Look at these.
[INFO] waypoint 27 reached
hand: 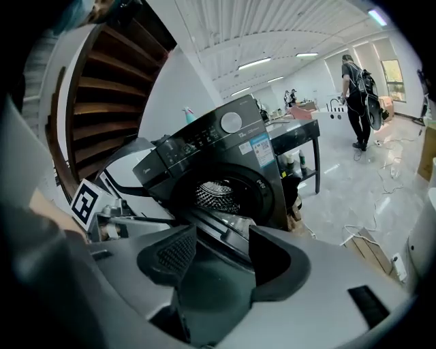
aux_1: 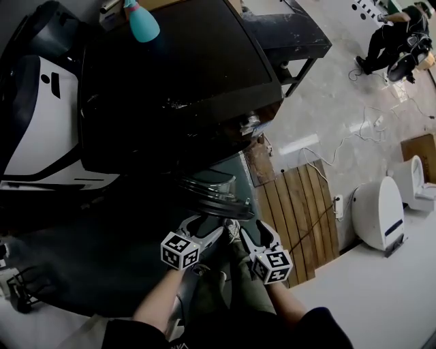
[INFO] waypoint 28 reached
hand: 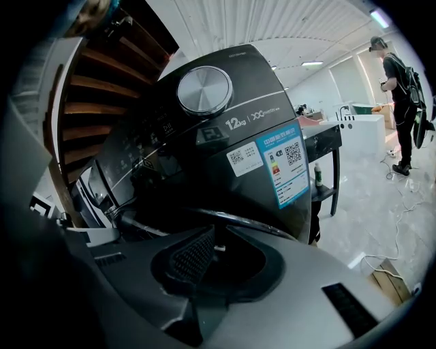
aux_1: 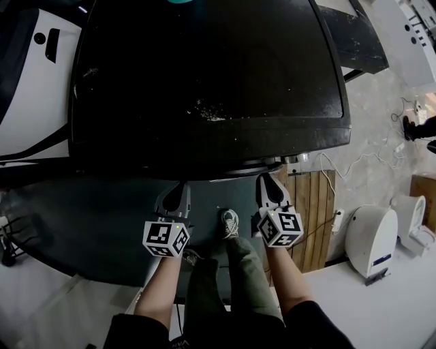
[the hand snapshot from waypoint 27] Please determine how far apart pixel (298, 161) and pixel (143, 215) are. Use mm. 1683 mm
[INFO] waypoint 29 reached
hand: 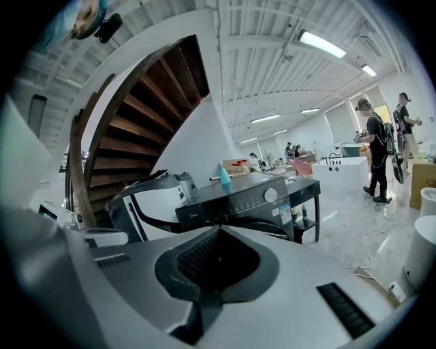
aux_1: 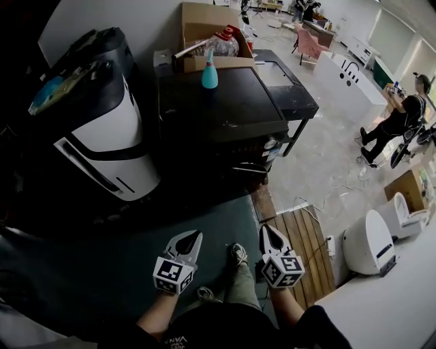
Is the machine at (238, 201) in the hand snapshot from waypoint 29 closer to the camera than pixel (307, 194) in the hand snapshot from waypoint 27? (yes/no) Yes
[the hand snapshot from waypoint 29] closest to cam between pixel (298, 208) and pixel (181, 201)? Pixel (181, 201)
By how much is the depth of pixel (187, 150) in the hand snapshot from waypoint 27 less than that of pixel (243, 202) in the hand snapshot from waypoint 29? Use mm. 122 mm
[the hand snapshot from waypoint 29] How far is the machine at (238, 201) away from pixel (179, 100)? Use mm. 1800 mm
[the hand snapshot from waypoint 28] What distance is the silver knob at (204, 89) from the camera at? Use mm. 92 mm
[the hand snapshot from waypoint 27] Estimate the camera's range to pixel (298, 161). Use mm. 1086 mm
